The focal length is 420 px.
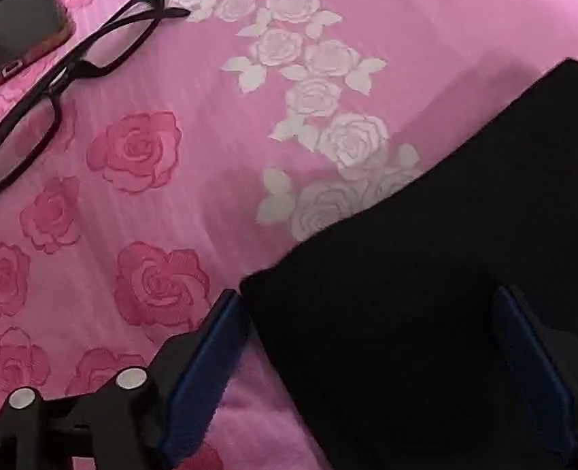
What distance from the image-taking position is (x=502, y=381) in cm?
9.9

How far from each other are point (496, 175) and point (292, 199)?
67mm

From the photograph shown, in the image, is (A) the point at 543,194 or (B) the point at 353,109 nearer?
(A) the point at 543,194

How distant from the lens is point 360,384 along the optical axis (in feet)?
0.343

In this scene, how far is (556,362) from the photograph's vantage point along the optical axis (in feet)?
0.237

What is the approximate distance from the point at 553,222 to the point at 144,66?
170mm

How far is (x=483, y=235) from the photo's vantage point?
0.113 meters

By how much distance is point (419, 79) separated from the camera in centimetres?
15.8

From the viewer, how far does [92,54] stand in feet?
0.556

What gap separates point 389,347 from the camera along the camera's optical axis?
0.106 metres

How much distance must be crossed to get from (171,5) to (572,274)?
8.14 inches

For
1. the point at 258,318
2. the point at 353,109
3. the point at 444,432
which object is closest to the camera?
the point at 444,432

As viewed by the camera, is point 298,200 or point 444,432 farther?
point 298,200

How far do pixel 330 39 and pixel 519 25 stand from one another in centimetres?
10.5

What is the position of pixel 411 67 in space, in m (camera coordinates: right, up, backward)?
(0.050, 0.070, -0.161)

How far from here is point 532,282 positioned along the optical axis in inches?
4.17

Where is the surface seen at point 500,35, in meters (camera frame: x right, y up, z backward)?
(0.102, 0.098, -0.170)

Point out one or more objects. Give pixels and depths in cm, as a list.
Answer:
- pink rose bedspread (151,162): 14.5 cm
- black pants (505,258): 10.9 cm
